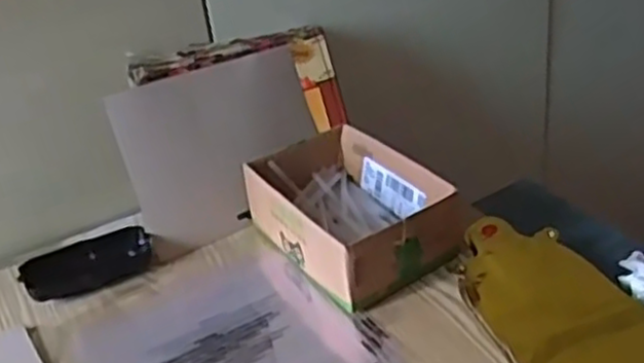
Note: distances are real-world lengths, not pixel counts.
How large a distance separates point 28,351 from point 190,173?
0.702 ft

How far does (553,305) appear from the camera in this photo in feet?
2.04

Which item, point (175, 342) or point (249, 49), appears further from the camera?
point (249, 49)

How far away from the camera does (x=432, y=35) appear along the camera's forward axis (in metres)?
0.97

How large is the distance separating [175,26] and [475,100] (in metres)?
0.42

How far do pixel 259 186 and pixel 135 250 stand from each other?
0.14 m

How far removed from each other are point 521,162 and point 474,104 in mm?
113

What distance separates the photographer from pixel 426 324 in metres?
0.63

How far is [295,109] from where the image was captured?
805mm

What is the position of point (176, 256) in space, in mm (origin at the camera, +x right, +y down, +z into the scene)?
(-140, 72, 761)

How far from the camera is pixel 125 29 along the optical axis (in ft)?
2.56

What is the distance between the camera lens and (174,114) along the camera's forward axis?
76.2 centimetres

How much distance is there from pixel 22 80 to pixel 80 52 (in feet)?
0.20

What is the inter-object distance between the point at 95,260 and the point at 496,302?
378 millimetres

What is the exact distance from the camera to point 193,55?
0.79 metres

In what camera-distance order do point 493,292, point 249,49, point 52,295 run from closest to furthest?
point 493,292
point 52,295
point 249,49

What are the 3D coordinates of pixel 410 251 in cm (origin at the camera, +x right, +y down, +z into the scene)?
(7.8, 6.1, 65.4)

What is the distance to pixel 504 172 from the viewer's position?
3.379ft

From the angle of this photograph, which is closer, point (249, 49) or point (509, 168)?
point (249, 49)

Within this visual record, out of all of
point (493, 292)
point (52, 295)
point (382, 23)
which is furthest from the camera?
point (382, 23)

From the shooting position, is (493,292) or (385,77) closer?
(493,292)

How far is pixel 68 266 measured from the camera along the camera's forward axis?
0.73 meters

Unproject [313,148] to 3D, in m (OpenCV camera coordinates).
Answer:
(-0.008, -0.035, 0.793)
